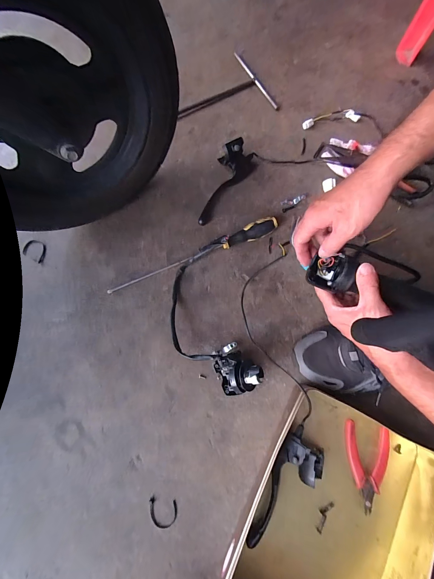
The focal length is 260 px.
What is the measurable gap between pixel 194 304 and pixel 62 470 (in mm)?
346

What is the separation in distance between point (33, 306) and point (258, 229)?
1.479 ft

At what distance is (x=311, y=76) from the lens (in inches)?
24.62

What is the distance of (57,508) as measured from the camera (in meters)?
0.41

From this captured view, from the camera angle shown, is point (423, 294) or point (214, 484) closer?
point (423, 294)

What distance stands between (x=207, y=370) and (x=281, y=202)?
34.9 cm

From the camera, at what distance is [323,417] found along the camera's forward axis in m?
0.42

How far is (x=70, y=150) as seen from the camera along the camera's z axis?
31.7 cm

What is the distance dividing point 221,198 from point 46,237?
14.12 inches

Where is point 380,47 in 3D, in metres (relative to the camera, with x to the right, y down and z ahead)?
(0.410, -0.608, 0.655)

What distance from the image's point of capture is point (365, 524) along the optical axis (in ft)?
1.26

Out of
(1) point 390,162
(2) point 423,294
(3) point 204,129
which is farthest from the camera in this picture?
(3) point 204,129

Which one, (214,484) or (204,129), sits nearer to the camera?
(214,484)

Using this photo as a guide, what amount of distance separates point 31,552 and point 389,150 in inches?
28.48

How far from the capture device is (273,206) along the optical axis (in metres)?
0.53

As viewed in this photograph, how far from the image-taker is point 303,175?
1.779ft

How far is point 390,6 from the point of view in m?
0.70

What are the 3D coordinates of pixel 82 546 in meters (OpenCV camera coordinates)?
(-0.206, 0.394, 0.399)

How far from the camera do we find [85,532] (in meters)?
0.40

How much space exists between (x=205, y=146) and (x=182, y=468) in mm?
620

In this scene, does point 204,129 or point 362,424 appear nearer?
point 362,424

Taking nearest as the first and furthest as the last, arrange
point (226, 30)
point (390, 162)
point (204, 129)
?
point (390, 162), point (204, 129), point (226, 30)

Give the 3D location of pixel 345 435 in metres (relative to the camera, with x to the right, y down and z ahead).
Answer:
(0.204, 0.230, 0.412)
